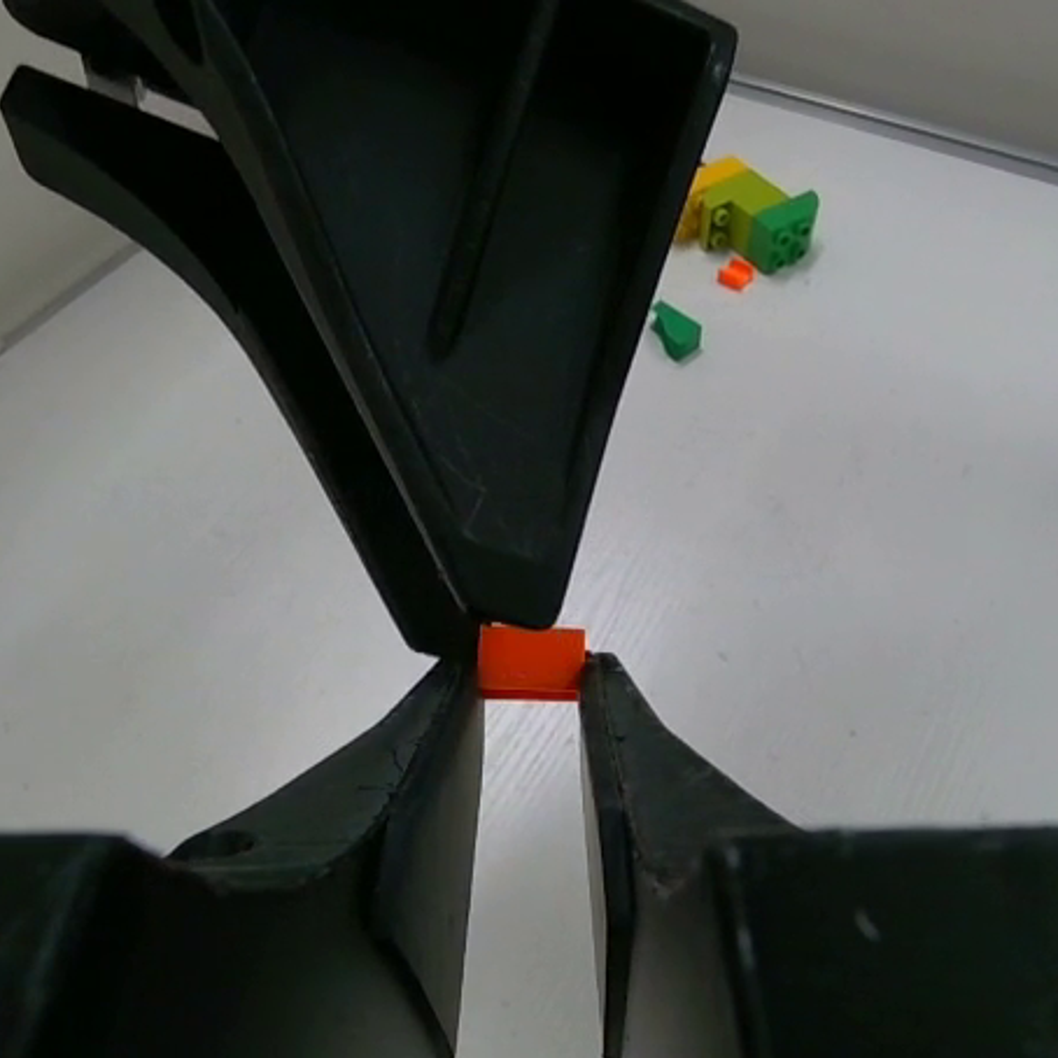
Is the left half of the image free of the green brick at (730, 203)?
Yes
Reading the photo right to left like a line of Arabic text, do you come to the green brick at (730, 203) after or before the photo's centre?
Before
